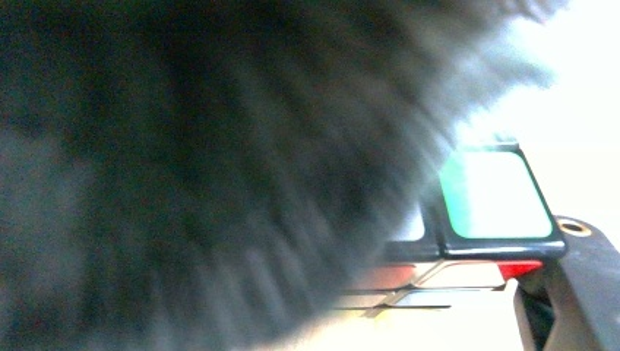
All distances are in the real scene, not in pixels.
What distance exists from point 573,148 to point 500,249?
12.5 cm

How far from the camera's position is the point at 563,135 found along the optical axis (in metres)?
0.149

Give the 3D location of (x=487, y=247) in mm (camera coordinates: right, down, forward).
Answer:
(34, 14, 60)

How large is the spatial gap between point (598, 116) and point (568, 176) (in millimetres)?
37

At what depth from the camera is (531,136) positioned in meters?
0.151

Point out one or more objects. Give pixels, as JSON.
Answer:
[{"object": "cloth", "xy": [220, 146]}]

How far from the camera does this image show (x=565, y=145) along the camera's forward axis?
0.147 metres

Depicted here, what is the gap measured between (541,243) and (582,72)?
0.154m

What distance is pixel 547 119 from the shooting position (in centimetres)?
15.3

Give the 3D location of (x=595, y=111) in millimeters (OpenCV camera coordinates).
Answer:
(138, -31, 152)

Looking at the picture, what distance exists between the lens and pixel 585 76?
160 millimetres

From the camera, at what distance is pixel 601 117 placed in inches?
5.93

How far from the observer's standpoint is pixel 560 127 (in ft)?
0.495

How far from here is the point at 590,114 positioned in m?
0.152
